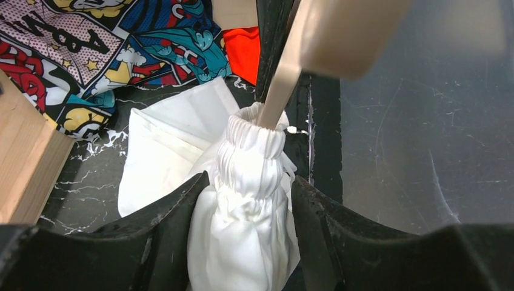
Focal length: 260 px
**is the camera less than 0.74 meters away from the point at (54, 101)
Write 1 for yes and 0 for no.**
1

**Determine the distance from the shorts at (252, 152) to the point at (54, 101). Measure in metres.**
About 0.367 meters apart.

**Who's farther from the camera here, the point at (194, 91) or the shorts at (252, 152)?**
The point at (194, 91) is further away.

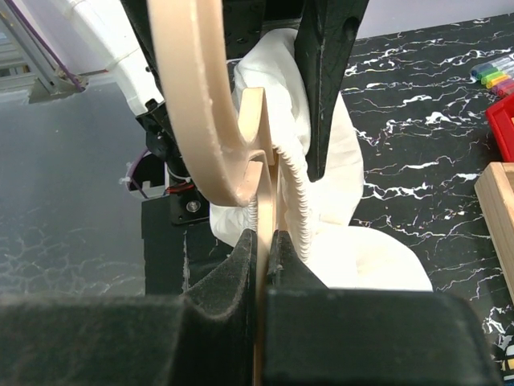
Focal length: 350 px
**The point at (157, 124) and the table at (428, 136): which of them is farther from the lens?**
The table at (428, 136), I'd say.

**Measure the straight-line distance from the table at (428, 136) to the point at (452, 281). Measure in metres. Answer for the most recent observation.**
About 0.245 meters.

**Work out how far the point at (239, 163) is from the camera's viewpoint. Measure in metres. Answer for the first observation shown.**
I'd say 0.102 meters.

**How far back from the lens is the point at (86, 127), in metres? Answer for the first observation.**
Roughly 0.377 meters.

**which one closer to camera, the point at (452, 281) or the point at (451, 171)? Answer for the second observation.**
That would be the point at (452, 281).

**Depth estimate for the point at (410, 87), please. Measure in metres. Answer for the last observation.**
Close to 0.609 meters.

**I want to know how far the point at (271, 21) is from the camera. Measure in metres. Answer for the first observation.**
Depth: 0.109 meters.

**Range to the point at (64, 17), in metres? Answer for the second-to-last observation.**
Roughly 0.360 meters from the viewpoint.

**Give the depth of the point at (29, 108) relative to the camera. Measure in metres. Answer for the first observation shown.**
Approximately 0.399 meters.

